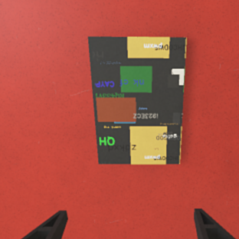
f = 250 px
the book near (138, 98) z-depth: 0.33 metres.
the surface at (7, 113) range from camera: 0.38 metres.
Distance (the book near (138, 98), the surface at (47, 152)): 0.17 metres.
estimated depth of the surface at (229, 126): 0.34 metres.
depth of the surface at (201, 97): 0.34 metres.
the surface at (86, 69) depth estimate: 0.34 metres.
